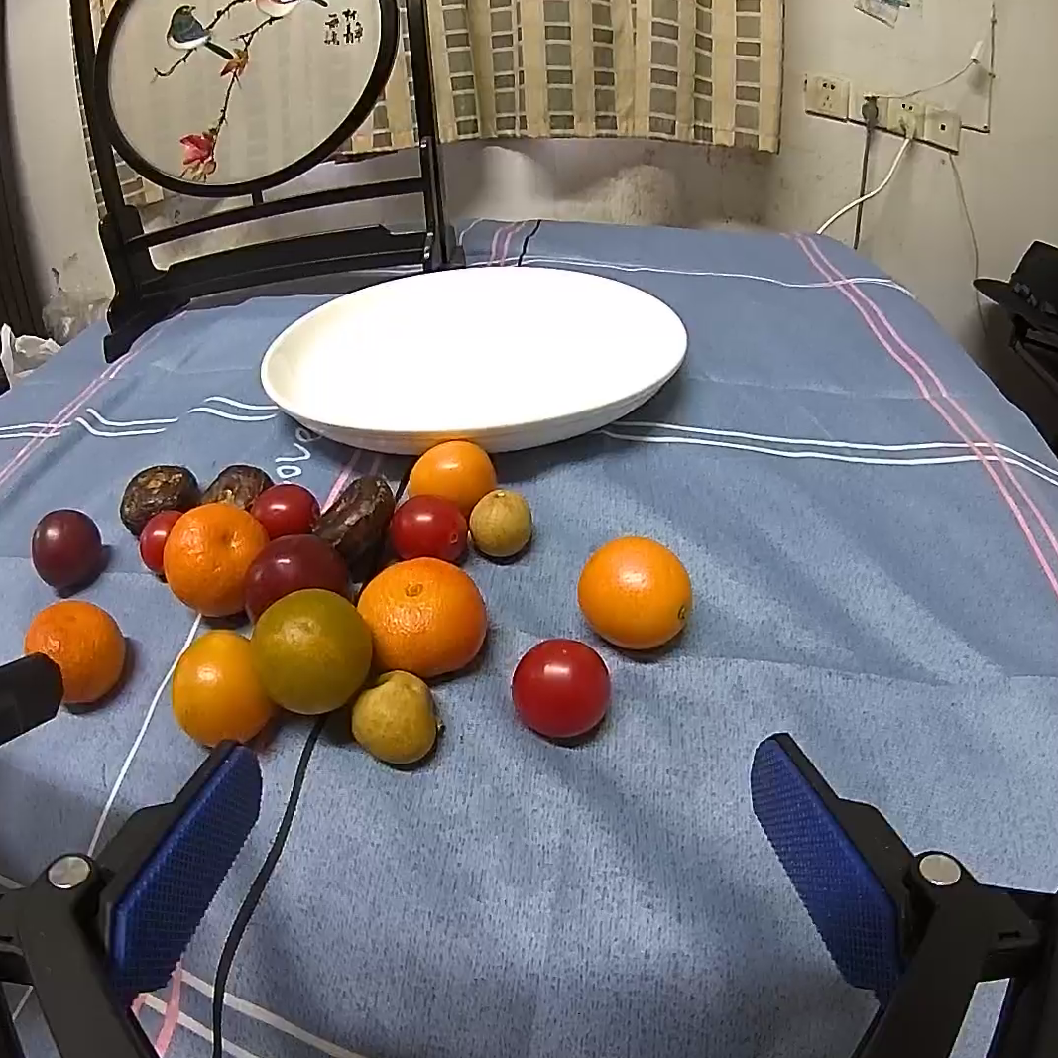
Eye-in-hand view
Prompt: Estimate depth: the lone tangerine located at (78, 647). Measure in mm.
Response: 187 millimetres

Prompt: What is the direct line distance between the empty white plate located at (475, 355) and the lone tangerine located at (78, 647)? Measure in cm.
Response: 29.3 centimetres

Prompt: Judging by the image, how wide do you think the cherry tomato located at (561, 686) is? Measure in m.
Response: 0.029 metres

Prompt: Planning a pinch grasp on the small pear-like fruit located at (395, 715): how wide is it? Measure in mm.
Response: 27 millimetres

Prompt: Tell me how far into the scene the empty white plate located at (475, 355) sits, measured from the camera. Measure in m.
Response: 0.381 metres

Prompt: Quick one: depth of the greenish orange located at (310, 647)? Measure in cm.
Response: 16.4 centimetres

